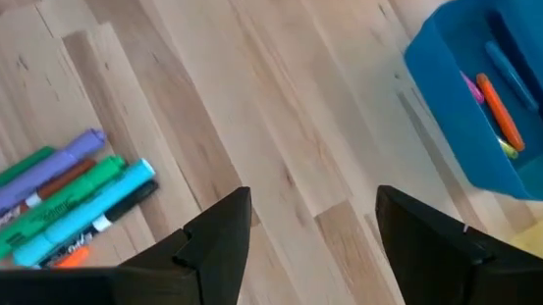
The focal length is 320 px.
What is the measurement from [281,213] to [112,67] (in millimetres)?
204

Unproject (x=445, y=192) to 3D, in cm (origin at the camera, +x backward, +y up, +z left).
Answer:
(-31.1, -4.0, -17.4)

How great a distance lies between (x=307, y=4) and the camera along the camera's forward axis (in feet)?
1.054

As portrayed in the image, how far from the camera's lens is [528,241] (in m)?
0.293

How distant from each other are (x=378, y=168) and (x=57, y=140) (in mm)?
292

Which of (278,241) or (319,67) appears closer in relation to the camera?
(278,241)

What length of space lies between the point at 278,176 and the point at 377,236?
11.1cm

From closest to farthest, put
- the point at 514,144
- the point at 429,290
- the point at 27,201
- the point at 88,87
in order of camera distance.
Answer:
the point at 429,290
the point at 27,201
the point at 88,87
the point at 514,144

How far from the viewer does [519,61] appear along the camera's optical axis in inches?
12.63

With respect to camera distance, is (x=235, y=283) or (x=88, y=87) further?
(x=88, y=87)

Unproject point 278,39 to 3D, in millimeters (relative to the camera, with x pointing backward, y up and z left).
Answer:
(-313, 112, -7)

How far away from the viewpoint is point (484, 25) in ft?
1.085

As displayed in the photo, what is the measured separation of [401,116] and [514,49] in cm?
14.5

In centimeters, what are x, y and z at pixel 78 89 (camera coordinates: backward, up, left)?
(-29.0, 5.6, 17.3)

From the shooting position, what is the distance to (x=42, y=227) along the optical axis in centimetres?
26.2

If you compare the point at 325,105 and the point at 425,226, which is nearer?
the point at 425,226

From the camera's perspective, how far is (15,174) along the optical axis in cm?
26.8

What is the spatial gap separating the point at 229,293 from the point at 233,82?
0.808 feet

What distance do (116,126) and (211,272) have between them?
0.852 ft

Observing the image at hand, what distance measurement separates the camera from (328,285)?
29.0 cm

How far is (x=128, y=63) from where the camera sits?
297 millimetres

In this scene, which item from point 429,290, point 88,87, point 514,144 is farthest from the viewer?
point 514,144

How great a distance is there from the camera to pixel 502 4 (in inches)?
12.20
